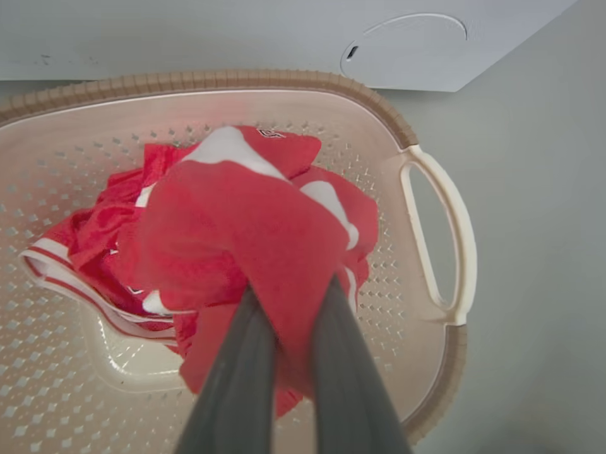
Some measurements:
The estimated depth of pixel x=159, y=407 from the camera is 10.3 in.
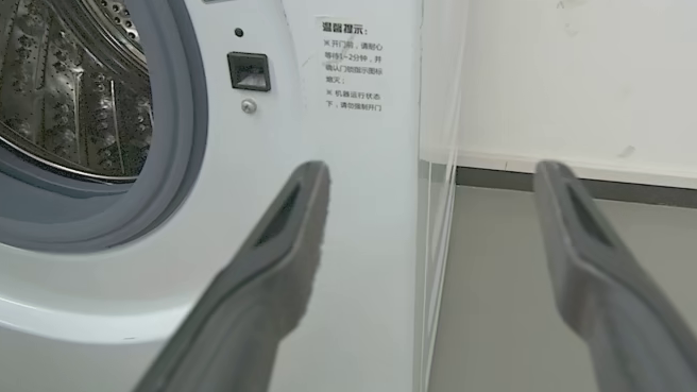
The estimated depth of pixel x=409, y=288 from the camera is 13.5 in.
